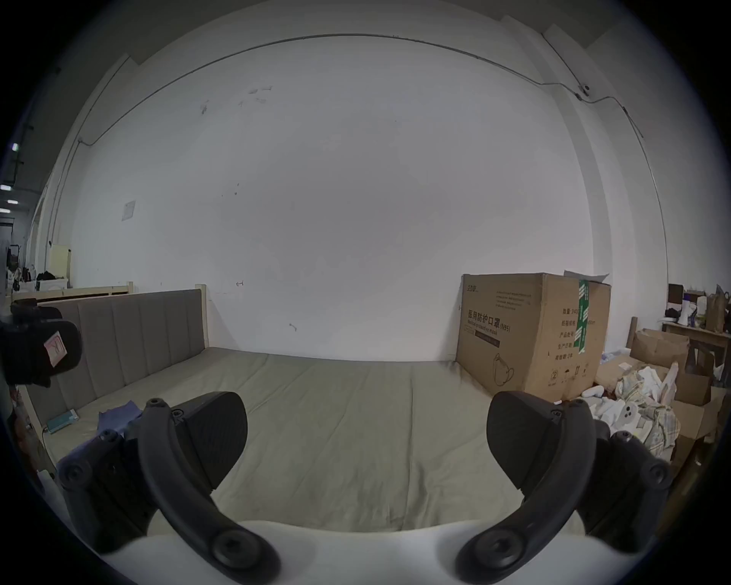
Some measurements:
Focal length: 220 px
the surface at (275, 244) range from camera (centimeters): 109
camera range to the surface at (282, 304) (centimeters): 111
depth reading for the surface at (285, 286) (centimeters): 111
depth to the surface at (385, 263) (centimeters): 112
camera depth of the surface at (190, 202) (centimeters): 104
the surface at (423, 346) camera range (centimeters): 115
